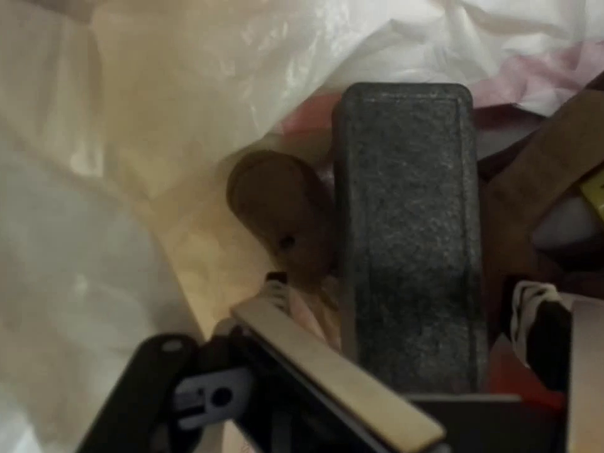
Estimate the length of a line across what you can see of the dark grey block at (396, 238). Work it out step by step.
Actual size ≈ 4.5 cm
Edge pixels: (342, 241), (479, 234)
Apparent size = sqrt((479 - 342)^2 + (241 - 234)^2) = 137 px
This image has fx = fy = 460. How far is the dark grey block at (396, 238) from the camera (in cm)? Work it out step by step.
Distance from the camera = focal length * actual size / apparent size = 460 * 4.5 / 137 = 15.1 cm
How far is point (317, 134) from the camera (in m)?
0.185
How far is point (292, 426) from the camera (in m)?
0.097
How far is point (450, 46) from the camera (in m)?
0.176
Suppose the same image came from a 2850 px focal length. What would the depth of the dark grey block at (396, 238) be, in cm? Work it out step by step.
Distance from the camera = focal length * actual size / apparent size = 2850 * 4.5 / 137 = 93.6 cm
